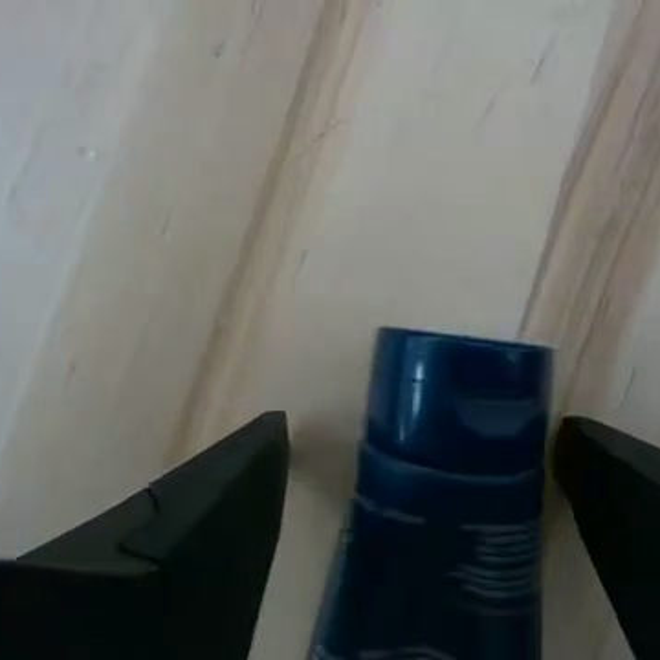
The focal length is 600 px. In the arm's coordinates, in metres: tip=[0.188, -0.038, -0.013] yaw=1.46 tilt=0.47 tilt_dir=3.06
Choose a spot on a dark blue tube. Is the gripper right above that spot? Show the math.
Dark blue tube: at (451, 481)
Where the gripper would land: (428, 438)
Offset right in the image ≈ 0.002 m
Offset up in the image ≈ -0.005 m
Image right, in the arm's axes = (cos(yaw), sin(yaw)) = (cos(1.46), sin(1.46)) = (0.111, 0.994)
Image up, in the arm's axes = (-sin(yaw), cos(yaw)) = (-0.994, 0.111)
Move = offset right × image right + offset up × image up = 0.002 × (0.111, 0.994) + (-0.005) × (-0.994, 0.111) = (0.005, 0.001) m
Target = tip + move = (0.188, -0.038) + (0.005, 0.001) = (0.193, -0.037) m
Length of the move = √(0.005² + 0.001²) = 0.005 m
Lined up (within 0.02 m)? 0.005 < 0.02, so yes
